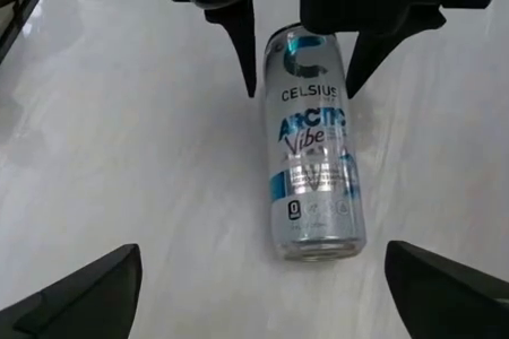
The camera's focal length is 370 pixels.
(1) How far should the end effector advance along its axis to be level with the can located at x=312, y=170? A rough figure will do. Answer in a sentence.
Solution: In the pointing direction, the distance still to close between the jaws and the can located at x=312, y=170 is 0.11m.
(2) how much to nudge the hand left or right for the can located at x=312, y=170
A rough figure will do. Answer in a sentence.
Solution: Seen from the wrist camera, the can located at x=312, y=170 is offset from the fingertips by 0.04m to the right.
